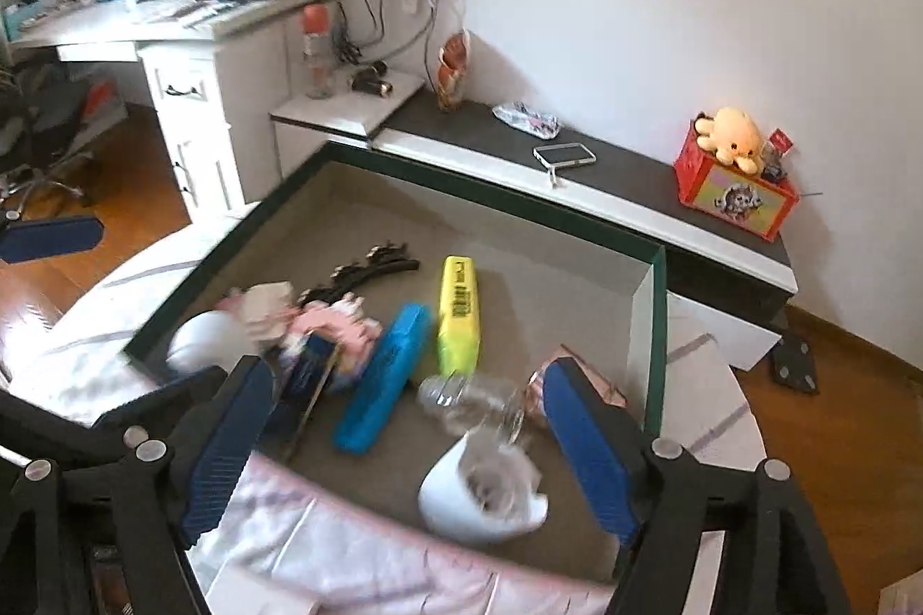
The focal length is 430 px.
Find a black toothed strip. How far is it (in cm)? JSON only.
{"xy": [358, 273], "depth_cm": 30.1}
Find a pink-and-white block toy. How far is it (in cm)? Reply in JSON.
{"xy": [337, 322], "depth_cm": 24.9}
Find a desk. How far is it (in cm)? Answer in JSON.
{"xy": [132, 17], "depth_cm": 97.7}
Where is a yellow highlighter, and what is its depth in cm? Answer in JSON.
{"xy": [457, 314], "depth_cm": 27.1}
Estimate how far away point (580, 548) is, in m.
0.178
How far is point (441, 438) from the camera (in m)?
0.227
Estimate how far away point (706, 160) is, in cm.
83.5
